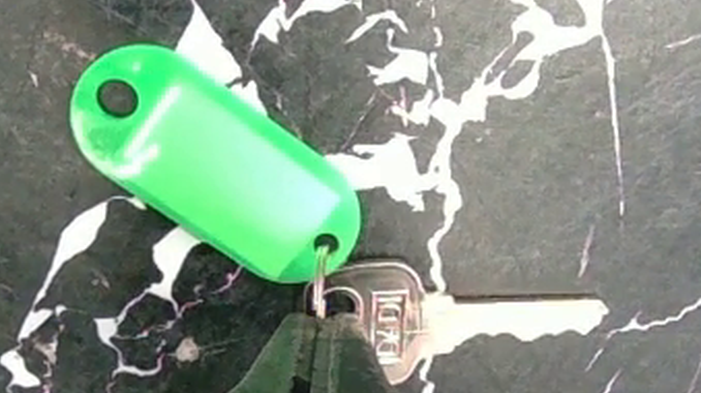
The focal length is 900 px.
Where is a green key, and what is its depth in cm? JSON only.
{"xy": [185, 145], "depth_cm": 13.1}
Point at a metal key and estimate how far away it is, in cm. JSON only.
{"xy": [420, 323], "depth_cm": 15.3}
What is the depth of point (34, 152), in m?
0.14
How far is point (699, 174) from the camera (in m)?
0.15
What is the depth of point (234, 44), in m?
0.13
